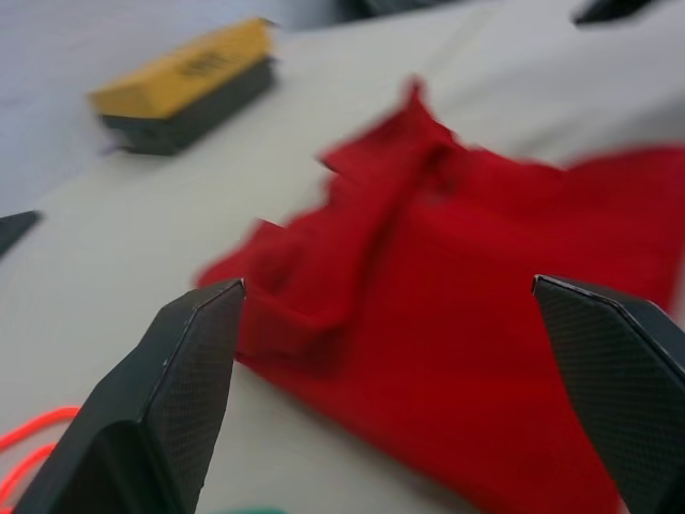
(1) The spot at pixel (x=367, y=448) nearer to the lens than the spot at pixel (x=615, y=406)? True or false?
Solution: false
(2) Need to know if the spot at pixel (x=664, y=450) is further from the camera than the spot at pixel (x=361, y=186). True or false?
Solution: false
(3) Are the camera and the spot at pixel (x=177, y=429) separated by more than 9 cm? True or false?
Solution: false
(4) whether the spot at pixel (x=401, y=235) is farther from the viewer than the spot at pixel (x=599, y=352)
True or false?
Solution: true
(5) If you stretched a string from the spot at pixel (x=401, y=235) straight to the spot at pixel (x=664, y=450), how long would it be?
Solution: 17.1 cm
